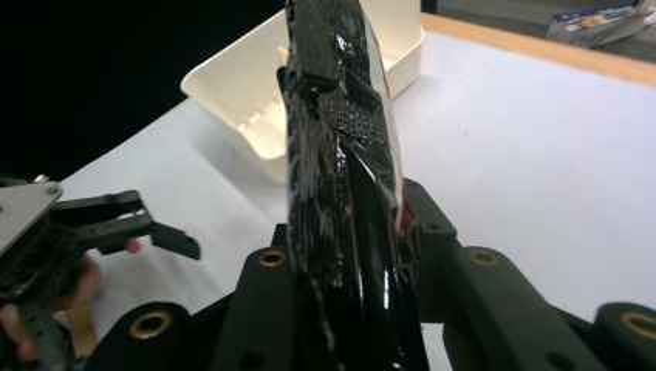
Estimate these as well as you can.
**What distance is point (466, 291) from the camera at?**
6.6 cm

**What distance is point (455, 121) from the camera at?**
33.8 cm

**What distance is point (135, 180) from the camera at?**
40.9 cm

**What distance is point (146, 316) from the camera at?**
6.1 cm

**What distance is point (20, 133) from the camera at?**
56.1 cm

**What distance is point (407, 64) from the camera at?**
34.9 cm

